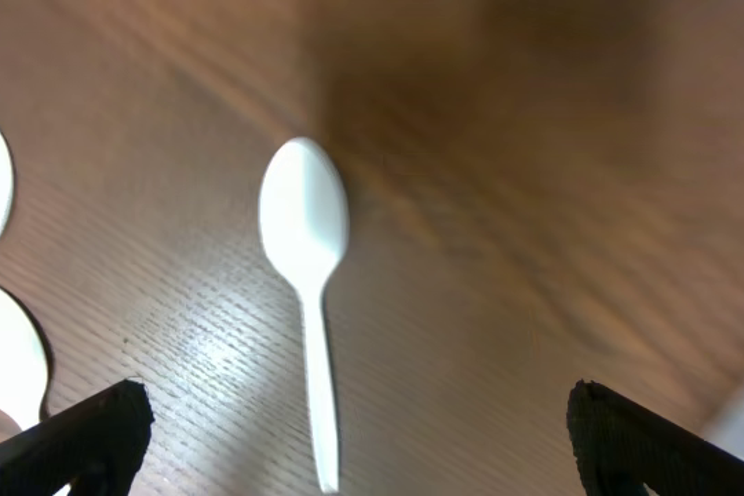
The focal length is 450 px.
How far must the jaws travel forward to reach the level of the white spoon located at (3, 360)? 9.3 cm
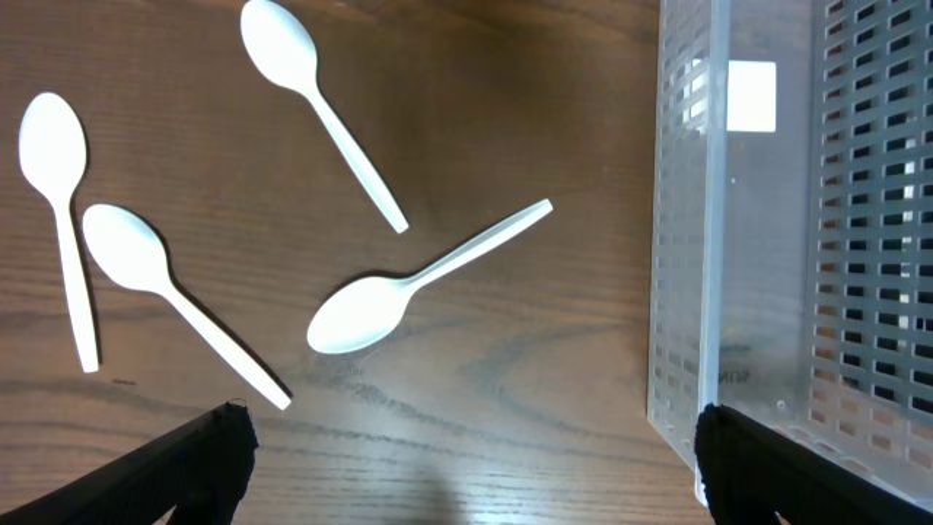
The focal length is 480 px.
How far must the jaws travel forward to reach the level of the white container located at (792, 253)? 21.0 cm
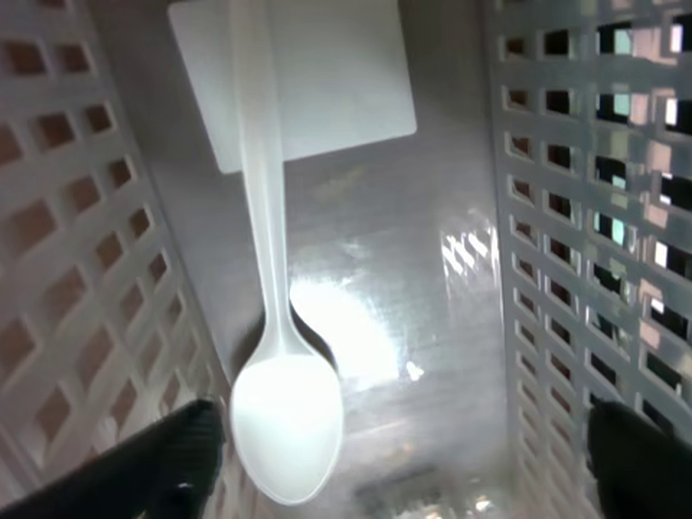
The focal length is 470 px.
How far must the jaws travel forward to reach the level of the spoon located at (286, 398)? 5.8 cm
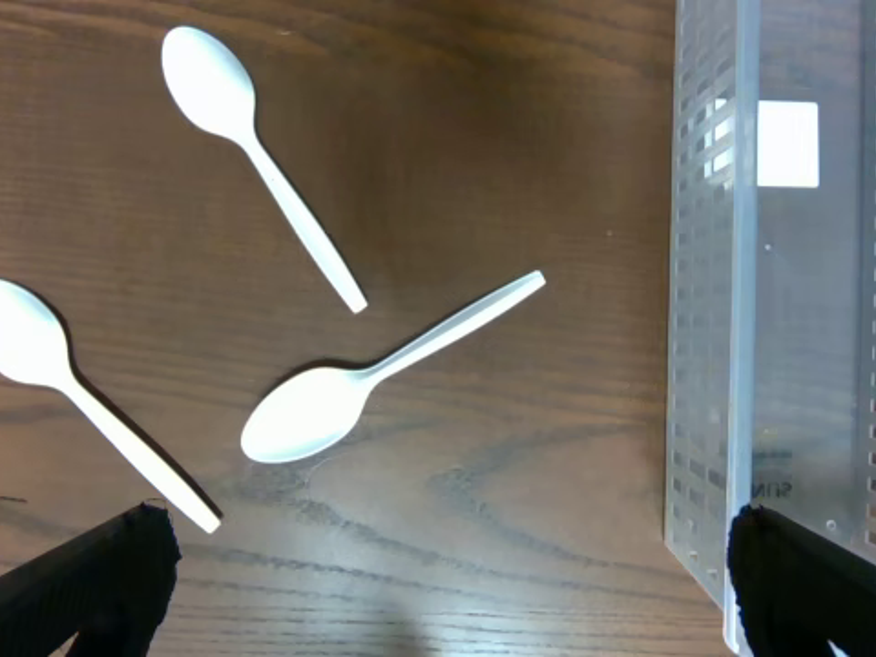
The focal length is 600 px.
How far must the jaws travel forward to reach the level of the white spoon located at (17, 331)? 18.6 cm
